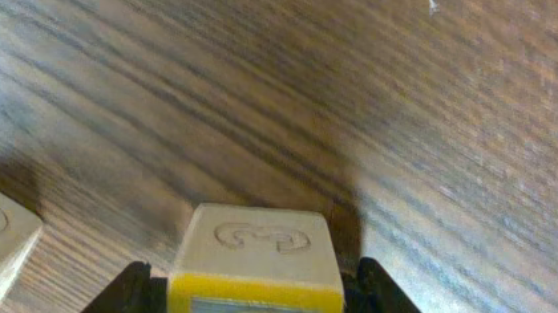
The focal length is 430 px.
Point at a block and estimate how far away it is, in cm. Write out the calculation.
Pixel: (255, 280)
Endpoints: (169, 286), (342, 286)
Size in the image = 342 − 169 = 173 px
Physical size ≈ 3.0 cm
Distance from the camera = focal length × physical size ÷ size in the image = 430 × 3.0 ÷ 173 = 7.5 cm
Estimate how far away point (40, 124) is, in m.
0.10
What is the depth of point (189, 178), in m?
0.10
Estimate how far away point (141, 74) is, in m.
0.10
